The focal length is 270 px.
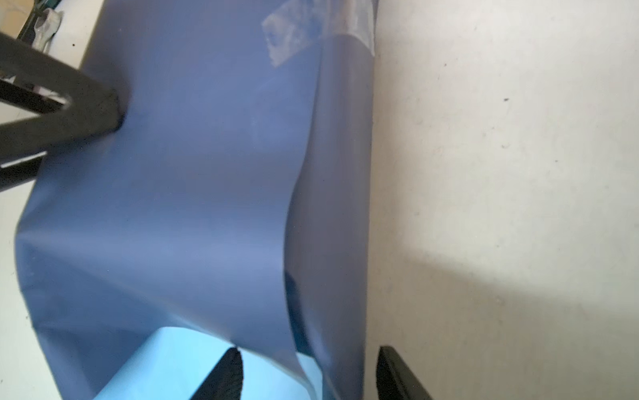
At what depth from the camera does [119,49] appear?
11.9 cm

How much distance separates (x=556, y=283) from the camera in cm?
10.4

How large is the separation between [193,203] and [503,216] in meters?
0.120

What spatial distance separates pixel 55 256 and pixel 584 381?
193 millimetres

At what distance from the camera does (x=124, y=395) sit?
146mm

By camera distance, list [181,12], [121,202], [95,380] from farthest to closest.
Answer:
1. [95,380]
2. [181,12]
3. [121,202]

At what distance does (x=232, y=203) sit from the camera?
67 mm

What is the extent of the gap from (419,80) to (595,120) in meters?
0.074

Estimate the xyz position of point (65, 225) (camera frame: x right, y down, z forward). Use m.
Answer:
(-0.090, 0.008, 0.091)

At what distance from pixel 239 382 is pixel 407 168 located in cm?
11.0

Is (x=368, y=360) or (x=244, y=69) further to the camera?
(x=368, y=360)

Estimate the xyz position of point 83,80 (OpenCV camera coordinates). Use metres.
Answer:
(-0.086, -0.041, 0.096)

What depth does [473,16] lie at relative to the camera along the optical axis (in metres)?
0.147

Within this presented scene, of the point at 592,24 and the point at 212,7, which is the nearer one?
the point at 212,7

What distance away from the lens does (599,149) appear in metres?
0.111

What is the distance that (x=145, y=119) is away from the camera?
98 millimetres

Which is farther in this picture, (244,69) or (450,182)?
(450,182)

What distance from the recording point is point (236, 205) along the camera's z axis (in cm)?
6.7

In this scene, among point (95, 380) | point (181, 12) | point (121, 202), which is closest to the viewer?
point (121, 202)

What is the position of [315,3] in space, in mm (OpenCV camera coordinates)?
(-1, -56, 83)

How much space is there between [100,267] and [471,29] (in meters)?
0.194

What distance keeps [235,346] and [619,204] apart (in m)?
0.149

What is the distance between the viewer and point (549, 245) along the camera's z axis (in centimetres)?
10.8
